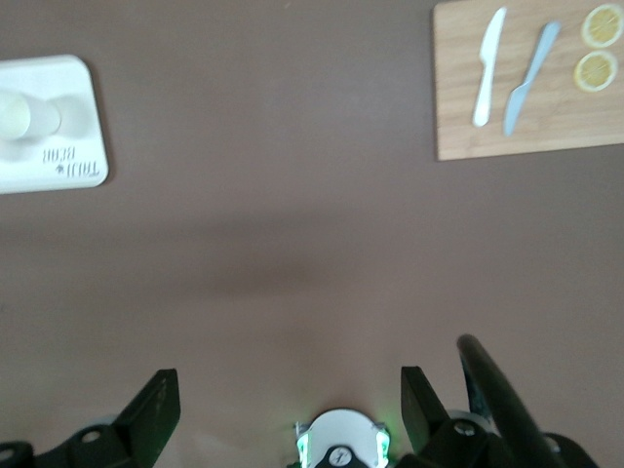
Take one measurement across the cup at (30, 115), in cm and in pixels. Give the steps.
Real size ≈ 6.9 cm
Opposite edges: (30, 97), (30, 137)
Size in the image = 137 − 97 = 40 px
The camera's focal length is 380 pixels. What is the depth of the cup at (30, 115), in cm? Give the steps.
Depth = focal length × real size / size in the image = 380 × 6.9 / 40 = 65.5 cm
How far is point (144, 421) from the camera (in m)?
0.12
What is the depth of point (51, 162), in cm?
68.6
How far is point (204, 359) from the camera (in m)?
0.76
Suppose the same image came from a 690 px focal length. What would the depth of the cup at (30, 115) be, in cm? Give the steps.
Depth = focal length × real size / size in the image = 690 × 6.9 / 40 = 119.0 cm
